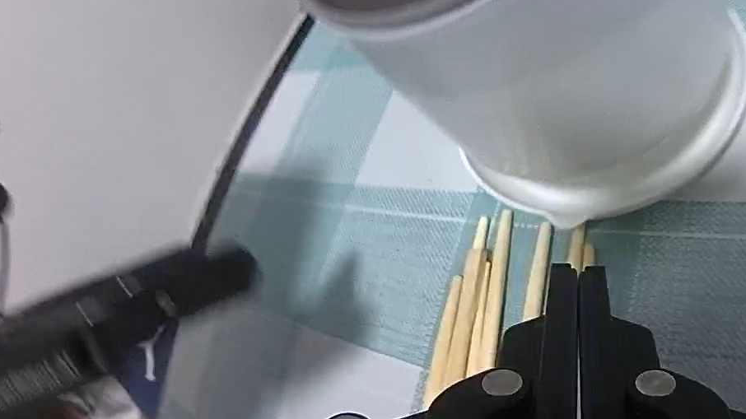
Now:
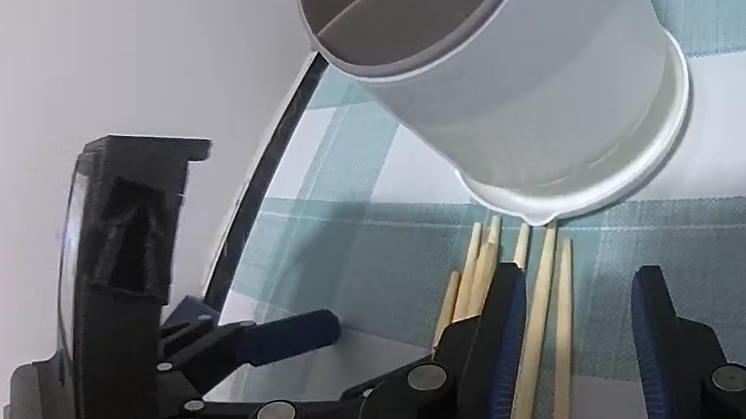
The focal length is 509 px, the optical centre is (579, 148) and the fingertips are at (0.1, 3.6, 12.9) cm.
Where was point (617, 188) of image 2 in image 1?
[663, 185]
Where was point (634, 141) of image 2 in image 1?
[688, 131]
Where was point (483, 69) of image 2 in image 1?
[514, 28]
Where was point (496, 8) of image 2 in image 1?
out of view
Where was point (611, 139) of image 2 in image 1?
[664, 126]
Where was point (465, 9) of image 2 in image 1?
out of view
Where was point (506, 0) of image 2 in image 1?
out of view
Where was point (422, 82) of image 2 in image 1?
[431, 41]
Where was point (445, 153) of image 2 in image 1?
[449, 130]
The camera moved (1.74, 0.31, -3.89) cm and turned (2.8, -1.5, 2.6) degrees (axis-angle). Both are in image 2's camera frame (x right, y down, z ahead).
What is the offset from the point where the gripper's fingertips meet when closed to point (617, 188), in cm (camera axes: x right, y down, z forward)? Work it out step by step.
In image 1: (663, 185)
Lens distortion: small
With the camera's turn undone = (663, 185) rotated by (-2.8, 1.5, -2.6) degrees = (679, 206)
Shift in x = 679 − 617 = 62 px
Pixels from centre = 679 − 579 = 100 px
Depth = (focal length × move right − pixels from centre × move ahead) ÷ shift = (509 × 1.74 − 100 × (-3.89)) ÷ 62 = (885.66 − (-389)) ÷ 62 = 1274.66 ÷ 62 = 20.6 cm
Right of the camera = (x − centre x) × depth ÷ focal length = (617 − 579) × 20.6 ÷ 509 = 1.5 cm
Down from the camera = (y − centre y) × depth ÷ focal length = (188 − 148) × 20.6 ÷ 509 = 1.6 cm
Offset = (right, down, depth) − fingertips = (1.5, 1.6, 20.6) − (0.1, 3.6, 12.9) = (1.4, -2.0, 7.7) cm
Between the fingers? no
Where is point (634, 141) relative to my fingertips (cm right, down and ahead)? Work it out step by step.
In image 1: (688, 131)
Lens distortion: small
With the camera's turn undone = (688, 131) rotated by (-2.8, 1.5, -2.6) degrees = (702, 151)
Shift in x = 702 − 634 = 68 px
Pixels from centre = 702 − 579 = 123 px
Depth = (focal length × move right − pixels from centre × move ahead) ÷ shift = (509 × 1.74 − 123 × (-3.89)) ÷ 68 = (885.66 − (-478.47)) ÷ 68 = 1364.13 ÷ 68 = 20.1 cm
Right of the camera = (x − centre x) × depth ÷ focal length = (634 − 579) × 20.1 ÷ 509 = 2.2 cm
Down from the camera = (y − centre y) × depth ÷ focal length = (141 − 148) × 20.1 ÷ 509 = -0.3 cm
Offset = (right, down, depth) − fingertips = (2.2, -0.3, 20.1) − (0.1, 3.6, 12.9) = (2.1, -3.9, 7.2) cm
Between the fingers? no
